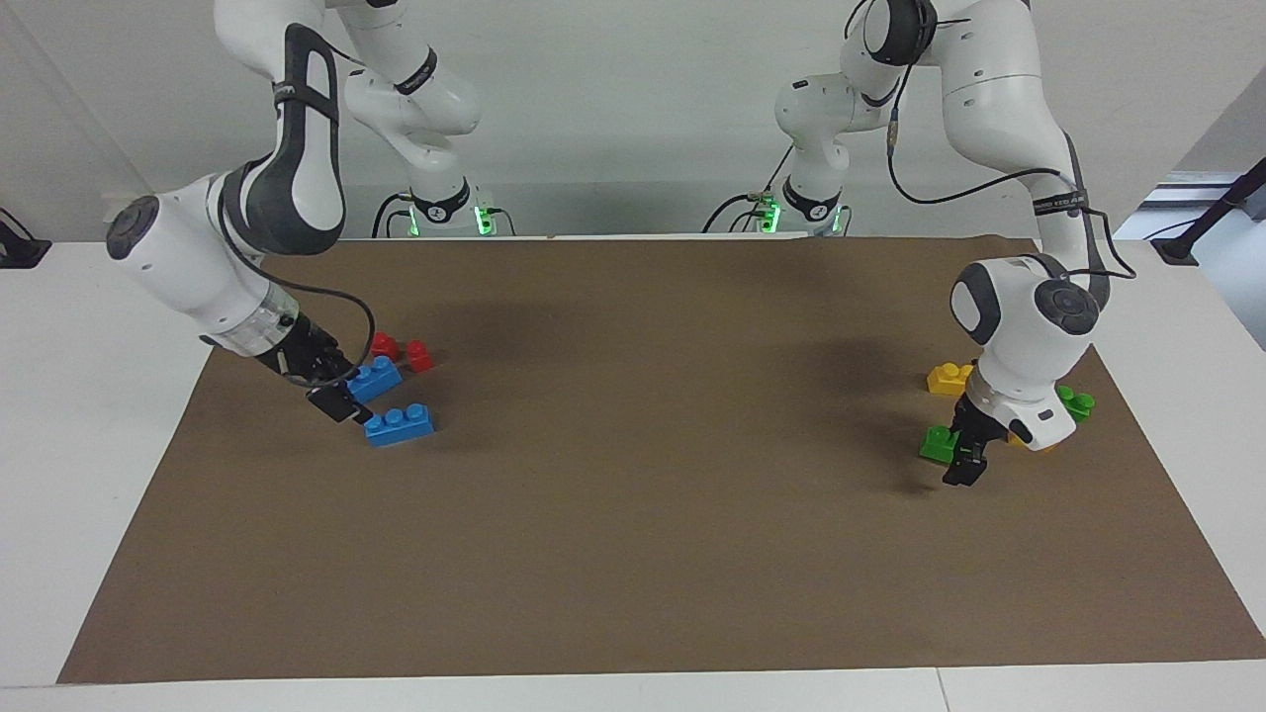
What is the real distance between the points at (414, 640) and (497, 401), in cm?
37.2
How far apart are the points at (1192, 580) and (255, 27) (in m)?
1.399
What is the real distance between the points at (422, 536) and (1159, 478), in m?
1.147
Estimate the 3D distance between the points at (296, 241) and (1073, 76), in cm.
199.5
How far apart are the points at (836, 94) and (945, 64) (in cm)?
34.4
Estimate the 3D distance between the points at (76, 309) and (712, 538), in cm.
120.3
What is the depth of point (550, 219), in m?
2.018
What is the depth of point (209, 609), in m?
0.818
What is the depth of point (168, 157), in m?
1.746
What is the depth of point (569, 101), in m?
1.677
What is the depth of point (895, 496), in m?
0.924
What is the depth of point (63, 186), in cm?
181.3
